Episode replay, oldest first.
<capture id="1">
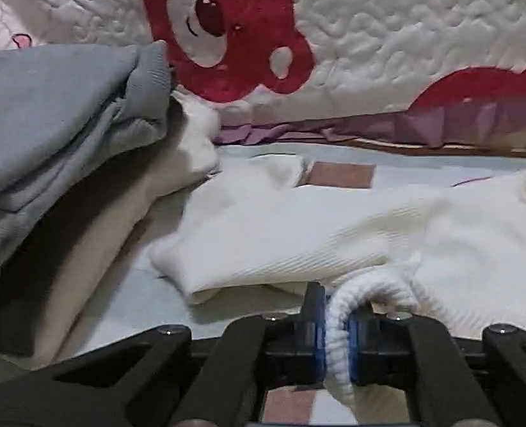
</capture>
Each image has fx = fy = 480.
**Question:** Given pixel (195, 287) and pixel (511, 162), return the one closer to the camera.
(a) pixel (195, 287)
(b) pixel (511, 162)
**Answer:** (a)

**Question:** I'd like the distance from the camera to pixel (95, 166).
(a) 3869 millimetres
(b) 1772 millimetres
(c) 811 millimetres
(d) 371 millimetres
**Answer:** (d)

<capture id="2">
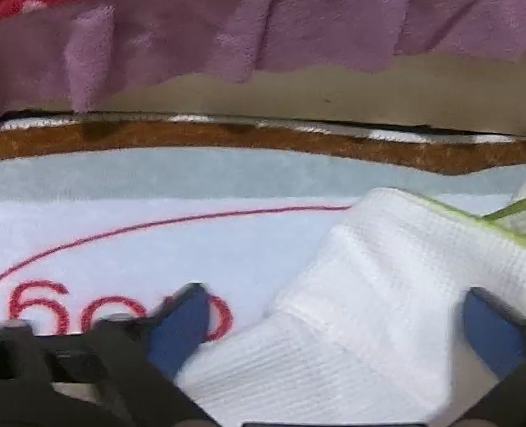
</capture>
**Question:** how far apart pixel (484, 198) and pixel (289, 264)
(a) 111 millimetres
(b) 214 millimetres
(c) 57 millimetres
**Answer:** (a)

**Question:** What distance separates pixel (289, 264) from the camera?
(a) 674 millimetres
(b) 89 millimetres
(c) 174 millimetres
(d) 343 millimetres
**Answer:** (c)

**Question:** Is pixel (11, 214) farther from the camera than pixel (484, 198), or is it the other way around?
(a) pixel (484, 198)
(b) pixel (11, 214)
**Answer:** (a)

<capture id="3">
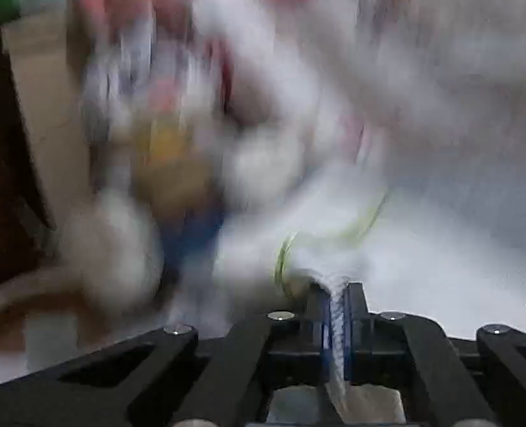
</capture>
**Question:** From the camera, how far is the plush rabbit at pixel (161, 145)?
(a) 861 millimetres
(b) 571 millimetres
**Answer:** (b)

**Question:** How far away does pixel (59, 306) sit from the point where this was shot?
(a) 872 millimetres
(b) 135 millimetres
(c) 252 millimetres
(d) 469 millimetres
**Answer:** (d)

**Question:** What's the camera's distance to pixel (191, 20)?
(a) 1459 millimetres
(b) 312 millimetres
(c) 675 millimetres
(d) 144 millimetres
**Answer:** (c)

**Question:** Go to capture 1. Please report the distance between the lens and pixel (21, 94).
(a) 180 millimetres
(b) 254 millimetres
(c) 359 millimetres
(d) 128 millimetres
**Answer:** (c)

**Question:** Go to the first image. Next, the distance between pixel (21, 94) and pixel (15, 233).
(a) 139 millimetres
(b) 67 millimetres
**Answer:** (a)

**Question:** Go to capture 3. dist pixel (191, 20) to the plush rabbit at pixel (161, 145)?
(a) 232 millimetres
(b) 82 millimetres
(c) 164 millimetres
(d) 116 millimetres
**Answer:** (a)

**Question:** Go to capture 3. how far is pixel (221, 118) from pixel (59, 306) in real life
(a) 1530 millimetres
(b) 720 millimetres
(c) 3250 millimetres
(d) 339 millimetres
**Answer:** (d)

